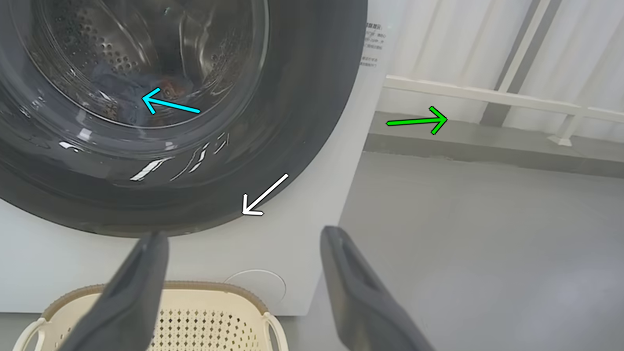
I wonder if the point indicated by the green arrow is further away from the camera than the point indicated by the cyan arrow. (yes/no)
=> yes
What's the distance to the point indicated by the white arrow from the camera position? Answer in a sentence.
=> Seen from the camera, the point indicated by the white arrow lies at a depth of 46 centimetres.
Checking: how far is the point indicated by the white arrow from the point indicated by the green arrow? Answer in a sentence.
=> distance from the point indicated by the white arrow to the point indicated by the green arrow is roughly 142 centimetres
